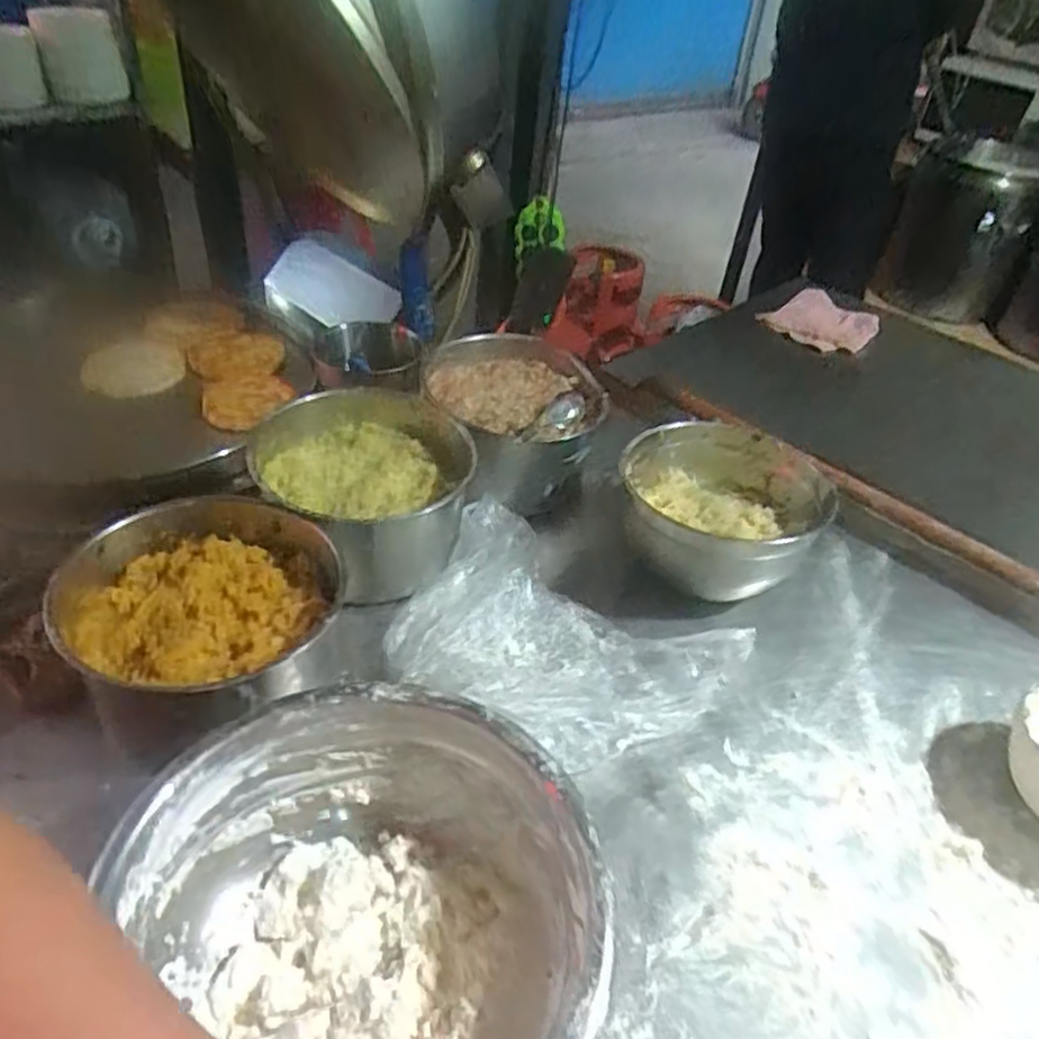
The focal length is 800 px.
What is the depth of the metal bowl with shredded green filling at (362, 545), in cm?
80.0
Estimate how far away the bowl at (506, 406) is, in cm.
92.8
